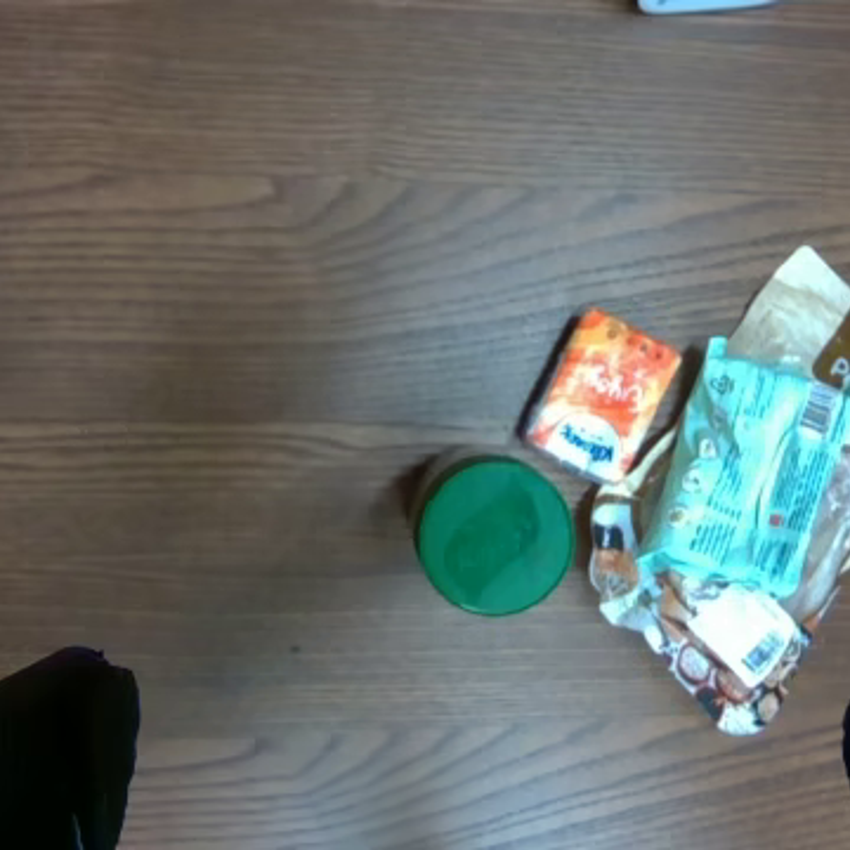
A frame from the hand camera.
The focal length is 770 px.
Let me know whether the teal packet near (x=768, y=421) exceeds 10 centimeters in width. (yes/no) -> No.
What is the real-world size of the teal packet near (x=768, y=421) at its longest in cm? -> Maybe 10.7 centimeters.
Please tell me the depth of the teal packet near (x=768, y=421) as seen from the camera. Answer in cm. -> Roughly 37.2 centimeters.
